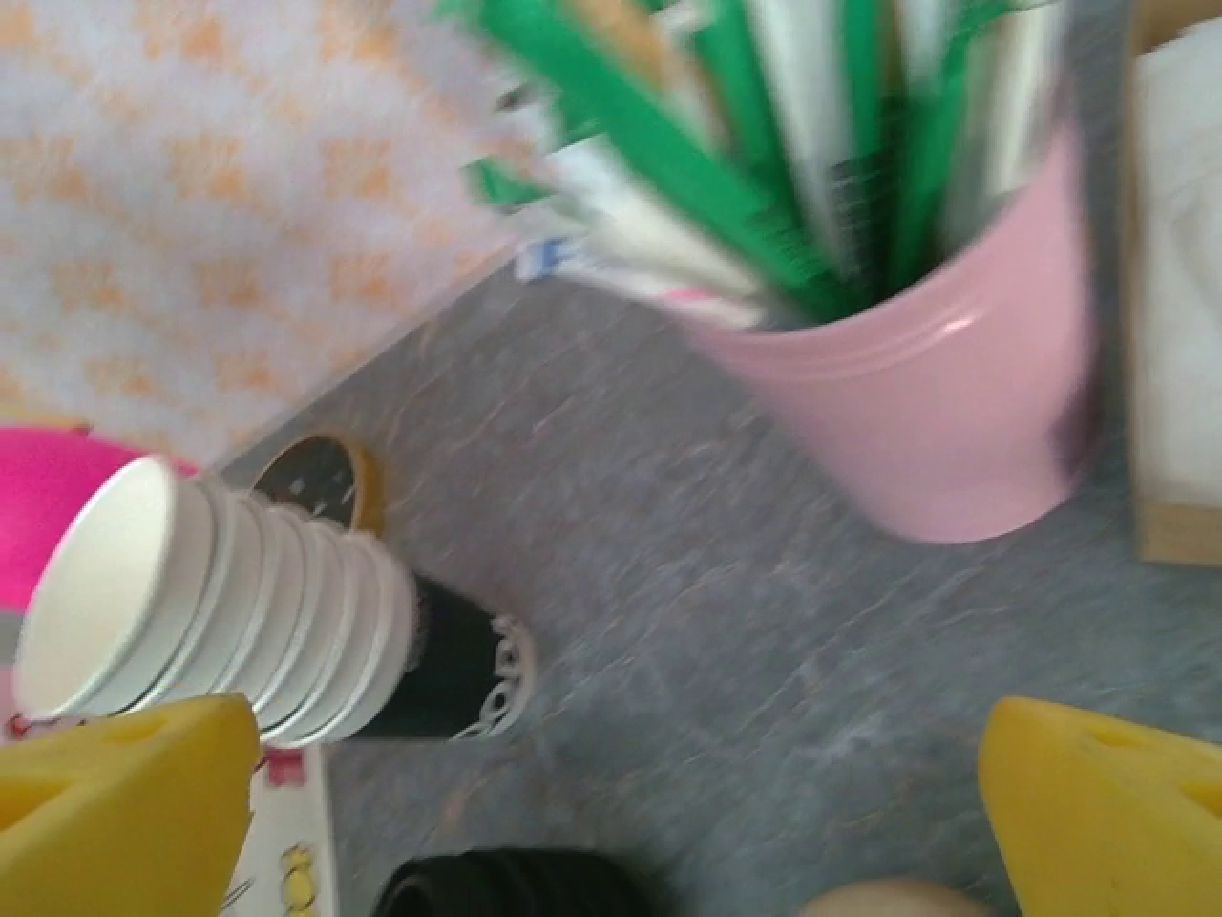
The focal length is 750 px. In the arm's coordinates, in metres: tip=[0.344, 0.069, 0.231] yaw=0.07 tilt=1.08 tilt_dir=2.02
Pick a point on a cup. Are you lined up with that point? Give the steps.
Cup: pixel (944, 402)
Spot straight below the gripper: (991, 815)
Gap right in the picture ≈ 0.032 m, after correcting for the viewing angle (in raw pixels, the point is left of the landing spot)
Gap up in the picture ≈ 0.095 m
Picture right, in the arm's axes = (cos(yaw), sin(yaw)) = (cos(0.07), sin(0.07)) = (0.998, 0.070)
Picture up, in the arm's axes = (-sin(yaw), cos(yaw)) = (-0.070, 0.998)
Move = gap right * picture right + gap up * picture up = 0.032 * (0.998, 0.070) + 0.095 * (-0.070, 0.998) = (0.025, 0.097) m
Goal = tip + move = (0.344, 0.069) + (0.025, 0.097) = (0.369, 0.166) m
Distance to move = sqrt(0.025^2 + 0.097^2) = 0.100 m
Lined up (within 0.02 m)? 0.100 >= 0.02, so no
